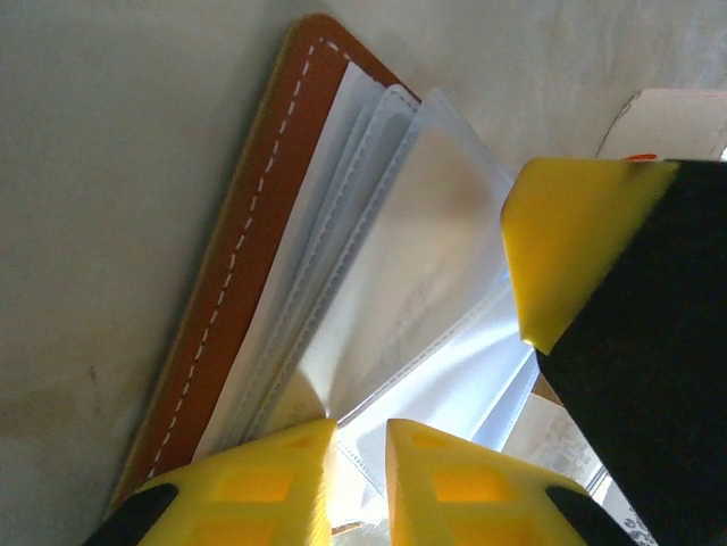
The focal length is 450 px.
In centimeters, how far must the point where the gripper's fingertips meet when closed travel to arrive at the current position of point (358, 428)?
0.4

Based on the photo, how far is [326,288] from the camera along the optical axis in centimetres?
7.9

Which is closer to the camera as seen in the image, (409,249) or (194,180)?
(194,180)

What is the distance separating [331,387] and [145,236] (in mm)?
44

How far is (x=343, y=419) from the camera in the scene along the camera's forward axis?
93mm

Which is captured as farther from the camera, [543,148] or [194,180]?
[543,148]

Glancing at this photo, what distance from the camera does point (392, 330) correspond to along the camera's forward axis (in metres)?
0.094

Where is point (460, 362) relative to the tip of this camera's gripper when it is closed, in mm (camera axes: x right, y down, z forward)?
(28, -11, 28)

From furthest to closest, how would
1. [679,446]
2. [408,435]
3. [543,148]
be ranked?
[543,148], [408,435], [679,446]

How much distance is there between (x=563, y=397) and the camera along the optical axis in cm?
7.1

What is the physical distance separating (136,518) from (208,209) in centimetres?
4.2

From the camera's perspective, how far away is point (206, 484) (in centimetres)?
6.4

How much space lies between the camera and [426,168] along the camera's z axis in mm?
87

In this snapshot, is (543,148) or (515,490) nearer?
(515,490)

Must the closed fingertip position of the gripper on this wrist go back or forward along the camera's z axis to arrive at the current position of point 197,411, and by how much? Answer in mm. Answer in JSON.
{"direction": "back", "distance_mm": 23}

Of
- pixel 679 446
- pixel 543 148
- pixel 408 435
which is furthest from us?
pixel 543 148

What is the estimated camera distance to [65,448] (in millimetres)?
63

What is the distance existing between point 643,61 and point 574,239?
0.166m

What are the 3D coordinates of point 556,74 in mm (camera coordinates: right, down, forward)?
(60, -61, 133)

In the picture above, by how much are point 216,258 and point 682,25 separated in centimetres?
25.3

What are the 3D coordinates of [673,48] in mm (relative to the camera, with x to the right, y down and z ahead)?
(150, -108, 209)

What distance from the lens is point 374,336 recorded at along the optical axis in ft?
0.297

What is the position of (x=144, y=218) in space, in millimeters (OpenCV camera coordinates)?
(-29, -8, 61)

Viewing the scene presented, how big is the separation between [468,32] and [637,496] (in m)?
0.093

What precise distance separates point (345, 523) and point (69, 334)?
8.2 cm

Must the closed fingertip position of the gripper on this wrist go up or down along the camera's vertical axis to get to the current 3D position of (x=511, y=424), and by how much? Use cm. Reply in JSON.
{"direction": "down", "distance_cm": 2.3}

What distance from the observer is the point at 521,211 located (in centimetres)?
8.7
